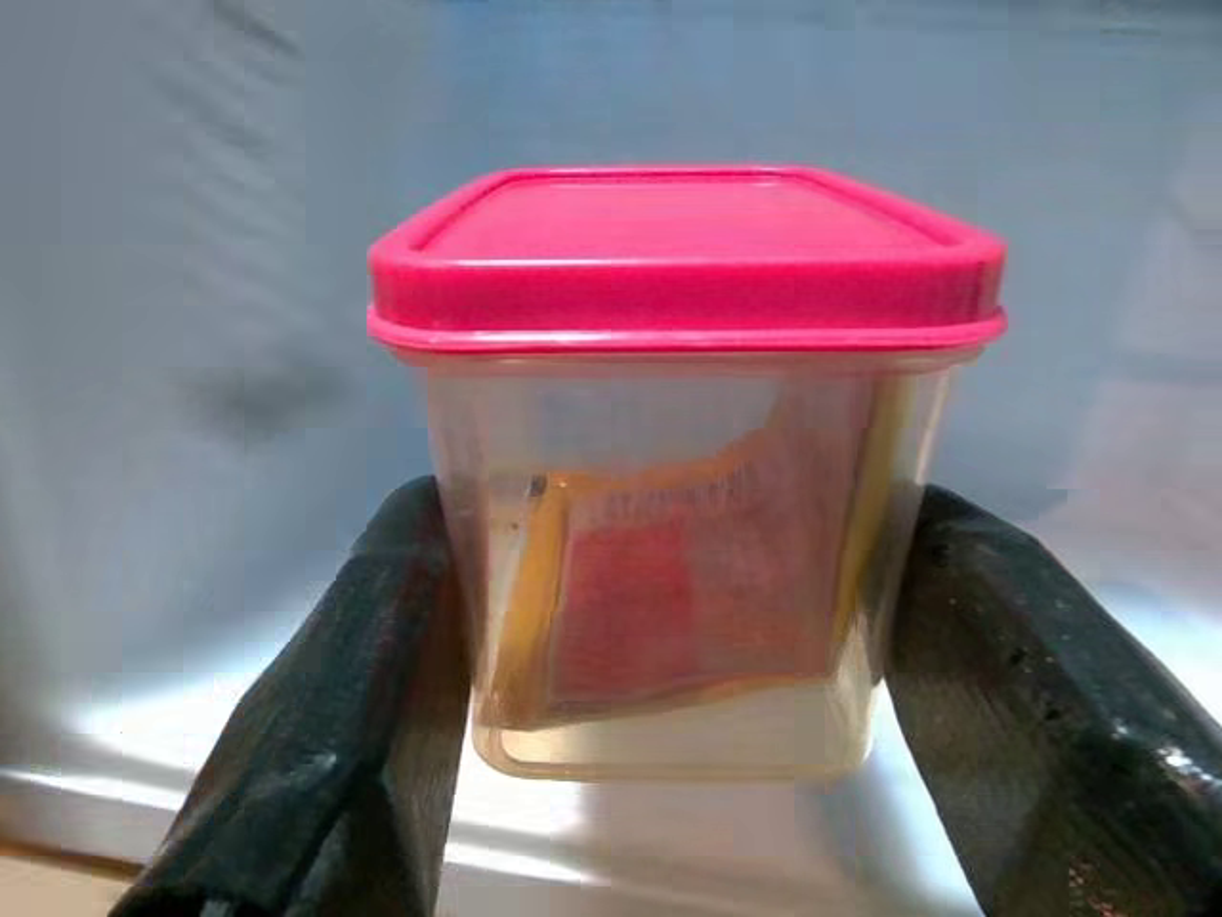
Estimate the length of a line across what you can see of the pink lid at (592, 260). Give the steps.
Physical size ≈ 5.6 cm
Endpoints: (368, 263), (1004, 257)
Size in pixels = sqrt((1004 - 368)^2 + (263 - 257)^2) = 636 px
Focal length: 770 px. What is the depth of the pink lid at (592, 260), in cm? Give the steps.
Distance = focal length * physical size / size in pixels = 770 * 5.6 / 636 = 6.8 cm
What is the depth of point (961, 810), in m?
0.074
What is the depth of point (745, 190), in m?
0.109
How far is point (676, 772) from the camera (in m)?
0.101
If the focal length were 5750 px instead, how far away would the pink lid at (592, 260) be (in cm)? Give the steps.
Distance = focal length * physical size / size in pixels = 5750 * 5.6 / 636 = 50.6 cm
